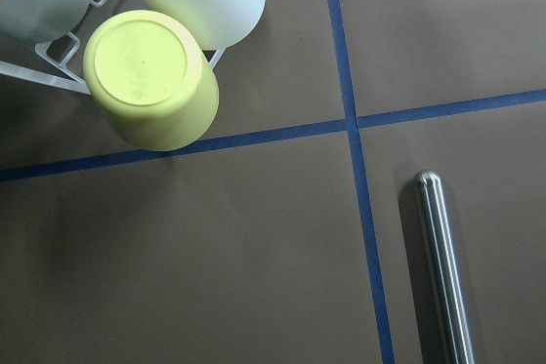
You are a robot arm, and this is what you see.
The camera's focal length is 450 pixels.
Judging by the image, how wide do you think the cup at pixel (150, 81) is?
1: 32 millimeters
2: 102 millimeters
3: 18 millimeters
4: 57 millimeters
4
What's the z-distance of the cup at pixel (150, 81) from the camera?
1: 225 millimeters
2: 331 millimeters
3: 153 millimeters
1
